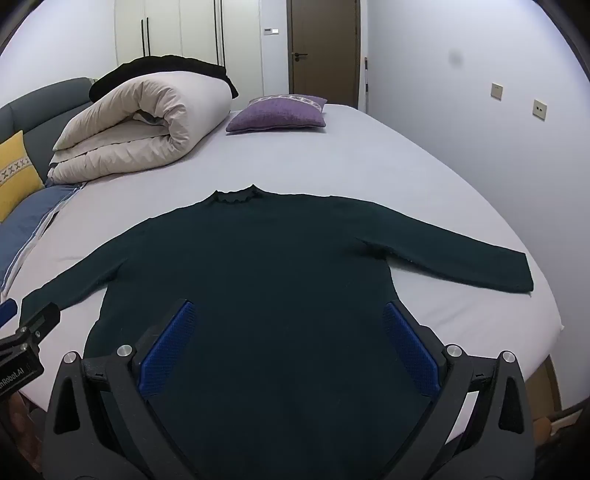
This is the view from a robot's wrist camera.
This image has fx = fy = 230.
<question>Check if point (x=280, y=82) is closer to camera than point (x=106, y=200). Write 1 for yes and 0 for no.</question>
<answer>0</answer>
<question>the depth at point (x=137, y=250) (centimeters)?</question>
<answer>approximately 36.9 cm</answer>
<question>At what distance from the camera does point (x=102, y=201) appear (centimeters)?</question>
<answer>approximately 54.6 cm</answer>
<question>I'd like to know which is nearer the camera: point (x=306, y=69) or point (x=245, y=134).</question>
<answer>point (x=245, y=134)</answer>
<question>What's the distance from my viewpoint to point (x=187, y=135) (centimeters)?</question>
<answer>approximately 64.0 cm</answer>
